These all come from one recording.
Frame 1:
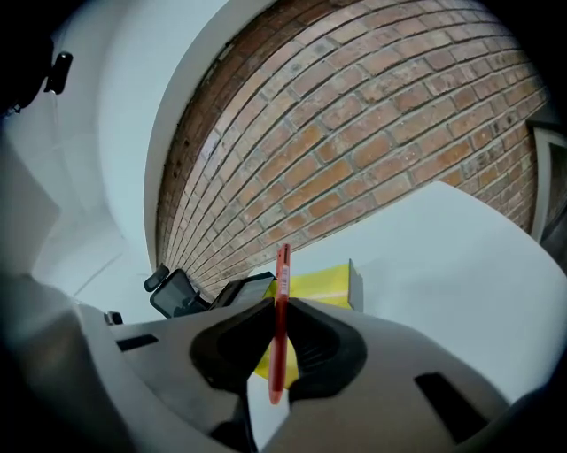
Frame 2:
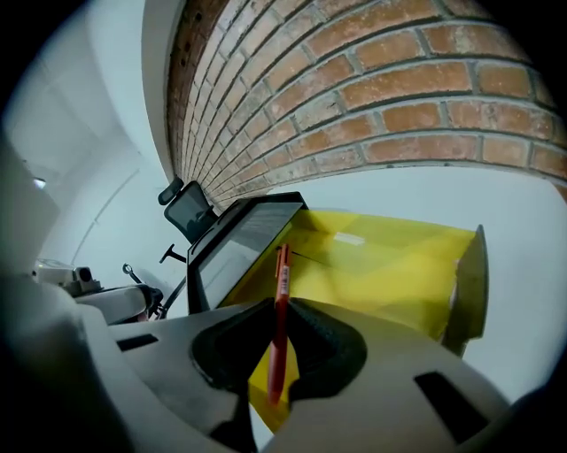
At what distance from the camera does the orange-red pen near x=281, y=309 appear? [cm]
10.5
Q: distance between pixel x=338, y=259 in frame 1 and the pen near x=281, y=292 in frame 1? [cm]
23.5
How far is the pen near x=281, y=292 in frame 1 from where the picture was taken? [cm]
11.5
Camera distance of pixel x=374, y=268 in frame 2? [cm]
12.4
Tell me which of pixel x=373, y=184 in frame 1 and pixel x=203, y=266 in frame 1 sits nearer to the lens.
pixel x=373, y=184 in frame 1
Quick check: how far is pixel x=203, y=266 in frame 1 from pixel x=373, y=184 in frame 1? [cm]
110.8
